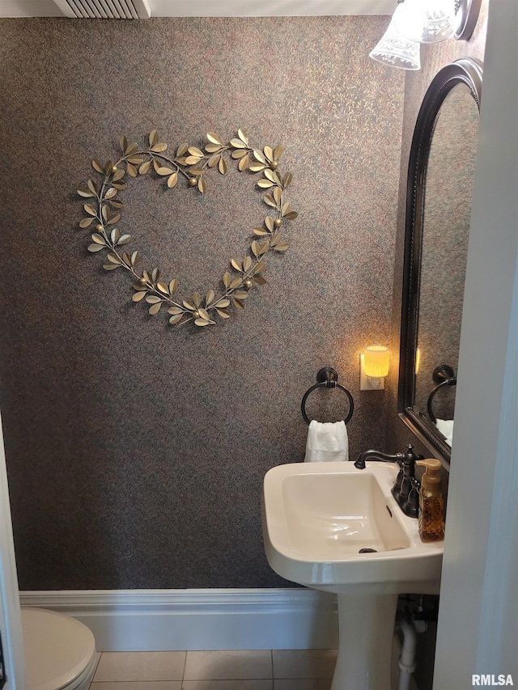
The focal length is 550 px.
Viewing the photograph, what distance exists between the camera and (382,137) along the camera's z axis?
1831 millimetres

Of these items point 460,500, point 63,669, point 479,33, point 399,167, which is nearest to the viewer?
point 460,500

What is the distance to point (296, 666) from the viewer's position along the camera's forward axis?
6.73 ft

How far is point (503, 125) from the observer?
2.14 ft

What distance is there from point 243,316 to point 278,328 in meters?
0.13

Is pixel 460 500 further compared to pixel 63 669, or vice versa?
pixel 63 669

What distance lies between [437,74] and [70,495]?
1.85 m

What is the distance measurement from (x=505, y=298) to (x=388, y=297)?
1320 mm

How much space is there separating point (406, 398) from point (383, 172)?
0.76 meters

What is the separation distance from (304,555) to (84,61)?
5.37ft

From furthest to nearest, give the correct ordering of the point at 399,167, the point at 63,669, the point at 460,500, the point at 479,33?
the point at 399,167, the point at 63,669, the point at 479,33, the point at 460,500

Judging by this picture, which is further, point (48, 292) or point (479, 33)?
point (48, 292)

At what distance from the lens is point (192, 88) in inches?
70.7

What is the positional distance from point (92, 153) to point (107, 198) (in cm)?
16

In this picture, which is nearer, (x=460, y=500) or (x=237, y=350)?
(x=460, y=500)

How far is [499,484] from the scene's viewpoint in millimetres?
673

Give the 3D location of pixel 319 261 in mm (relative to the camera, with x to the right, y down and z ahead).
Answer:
(210, -290, 1919)

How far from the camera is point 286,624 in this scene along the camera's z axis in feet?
6.98

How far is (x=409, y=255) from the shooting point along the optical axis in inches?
68.6

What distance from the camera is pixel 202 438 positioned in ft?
6.67

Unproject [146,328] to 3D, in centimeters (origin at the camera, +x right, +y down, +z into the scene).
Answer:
(-40, -6, 195)

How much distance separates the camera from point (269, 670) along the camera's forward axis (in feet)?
6.68

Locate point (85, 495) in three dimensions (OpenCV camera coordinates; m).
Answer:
(-0.65, 0.57, 2.07)
